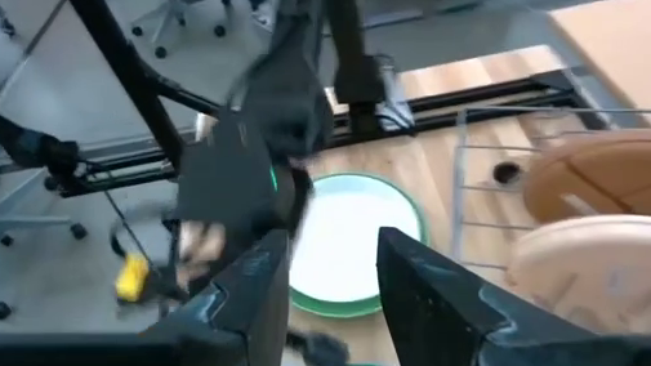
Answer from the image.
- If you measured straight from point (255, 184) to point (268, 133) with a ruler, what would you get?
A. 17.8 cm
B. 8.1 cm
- B
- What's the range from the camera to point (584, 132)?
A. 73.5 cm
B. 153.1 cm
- A
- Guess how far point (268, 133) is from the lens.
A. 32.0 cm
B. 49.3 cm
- A
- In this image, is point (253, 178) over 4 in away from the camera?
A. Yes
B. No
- A
